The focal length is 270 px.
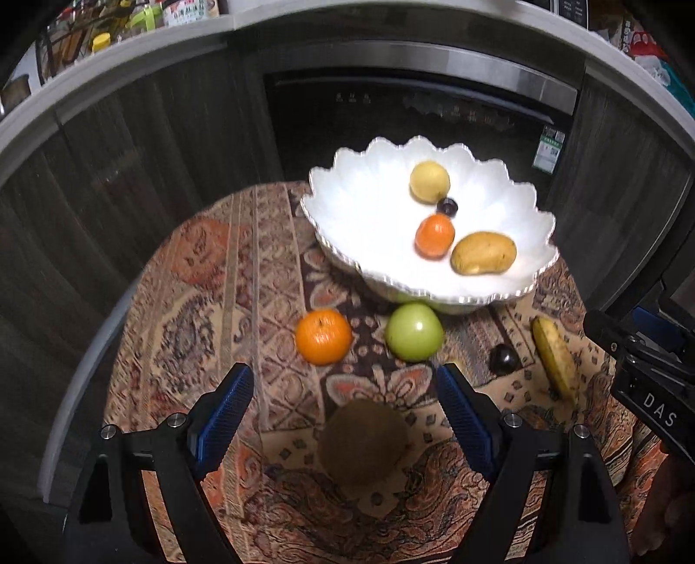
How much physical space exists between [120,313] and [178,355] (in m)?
0.260

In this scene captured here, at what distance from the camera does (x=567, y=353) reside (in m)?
0.181

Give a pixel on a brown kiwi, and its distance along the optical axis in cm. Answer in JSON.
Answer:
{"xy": [364, 441], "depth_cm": 14.9}

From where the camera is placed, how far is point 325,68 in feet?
1.178

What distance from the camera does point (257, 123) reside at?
500mm

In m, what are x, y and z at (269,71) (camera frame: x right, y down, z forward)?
(-0.152, -0.460, 0.388)

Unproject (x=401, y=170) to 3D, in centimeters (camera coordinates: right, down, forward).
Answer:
(8.1, -17.7, 34.4)

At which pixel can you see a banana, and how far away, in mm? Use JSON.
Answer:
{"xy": [555, 358], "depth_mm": 184}

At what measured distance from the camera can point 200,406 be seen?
3.02 inches

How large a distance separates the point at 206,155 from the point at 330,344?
472 millimetres

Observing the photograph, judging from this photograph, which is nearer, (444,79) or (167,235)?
(444,79)

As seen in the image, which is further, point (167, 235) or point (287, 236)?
point (167, 235)

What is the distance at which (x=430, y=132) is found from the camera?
39.7 cm

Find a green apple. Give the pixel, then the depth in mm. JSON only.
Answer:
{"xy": [414, 332], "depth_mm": 199}

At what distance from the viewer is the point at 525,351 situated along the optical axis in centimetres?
21.4

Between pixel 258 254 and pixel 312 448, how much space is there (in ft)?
0.751

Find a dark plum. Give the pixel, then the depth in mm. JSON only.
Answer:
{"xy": [504, 359], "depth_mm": 195}

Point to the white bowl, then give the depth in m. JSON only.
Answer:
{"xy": [348, 217], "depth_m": 0.301}

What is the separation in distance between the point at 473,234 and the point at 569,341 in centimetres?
16.5

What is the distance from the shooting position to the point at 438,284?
26.1 cm

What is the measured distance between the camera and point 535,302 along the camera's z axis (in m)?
0.244

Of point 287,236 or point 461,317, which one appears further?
point 287,236

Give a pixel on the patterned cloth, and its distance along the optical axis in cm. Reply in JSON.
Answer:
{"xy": [209, 304], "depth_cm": 27.2}
